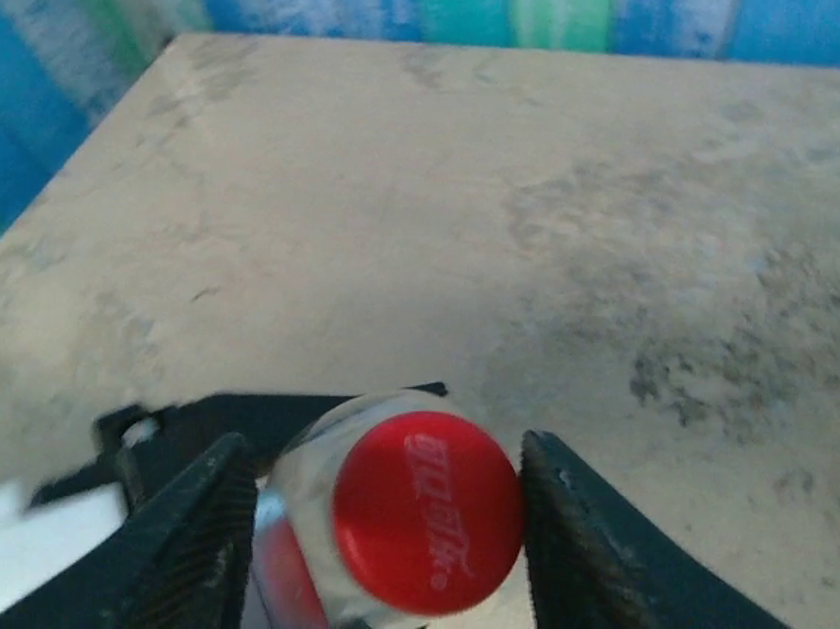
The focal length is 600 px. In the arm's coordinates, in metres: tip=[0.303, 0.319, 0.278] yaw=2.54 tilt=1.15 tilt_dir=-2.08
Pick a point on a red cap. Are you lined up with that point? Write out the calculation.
Red cap: pixel (427, 513)
Spot straight below the gripper: (387, 464)
Offset right in the picture ~ 0.006 m
Offset up in the picture ~ -0.009 m
Picture right, in the arm's axes = (cos(yaw), sin(yaw)) = (cos(2.54), sin(2.54)) = (-0.824, 0.566)
Picture up, in the arm's axes = (-sin(yaw), cos(yaw)) = (-0.566, -0.824)
Move = offset right * picture right + offset up * picture up = 0.006 * (-0.824, 0.566) + (-0.009) * (-0.566, -0.824) = (0.000, 0.011) m
Goal = tip + move = (0.303, 0.319) + (0.000, 0.011) = (0.303, 0.330) m
Distance to move = sqrt(0.000**2 + 0.011**2) = 0.011 m
Lined up (within 0.02 m)? 0.011 < 0.02, so yes
